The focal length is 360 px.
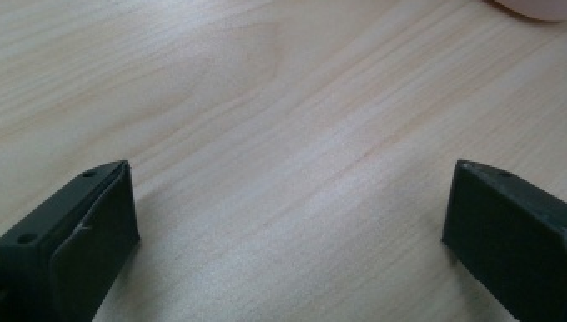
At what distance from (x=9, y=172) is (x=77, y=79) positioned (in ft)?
0.12

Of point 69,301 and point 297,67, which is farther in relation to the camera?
point 297,67

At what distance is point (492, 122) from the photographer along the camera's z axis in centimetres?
12.3

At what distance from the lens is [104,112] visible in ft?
0.37

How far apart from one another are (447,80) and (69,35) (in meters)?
0.14

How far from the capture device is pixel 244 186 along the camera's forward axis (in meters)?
0.11

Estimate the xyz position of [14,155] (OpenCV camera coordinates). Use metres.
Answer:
(-0.083, -0.002, 0.104)

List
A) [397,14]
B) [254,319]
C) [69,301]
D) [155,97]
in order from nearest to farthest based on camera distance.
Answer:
[69,301] < [254,319] < [155,97] < [397,14]

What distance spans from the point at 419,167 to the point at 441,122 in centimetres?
2.0

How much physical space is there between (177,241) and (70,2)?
0.11 m

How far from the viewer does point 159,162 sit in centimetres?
10.7

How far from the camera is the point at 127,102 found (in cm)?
11.6

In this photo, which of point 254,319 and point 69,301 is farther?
point 254,319

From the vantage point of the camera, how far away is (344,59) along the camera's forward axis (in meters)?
0.13

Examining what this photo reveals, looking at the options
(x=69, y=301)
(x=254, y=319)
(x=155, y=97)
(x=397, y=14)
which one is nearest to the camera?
(x=69, y=301)

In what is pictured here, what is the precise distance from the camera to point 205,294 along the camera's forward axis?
91 millimetres

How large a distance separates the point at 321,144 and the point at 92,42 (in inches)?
3.60

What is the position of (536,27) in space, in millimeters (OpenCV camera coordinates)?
(96, -51, 145)

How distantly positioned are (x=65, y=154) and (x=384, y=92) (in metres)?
0.10

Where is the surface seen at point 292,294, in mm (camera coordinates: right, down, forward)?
(2, 34, 93)

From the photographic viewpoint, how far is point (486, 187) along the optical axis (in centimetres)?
7.7

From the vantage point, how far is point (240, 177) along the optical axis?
0.351 ft
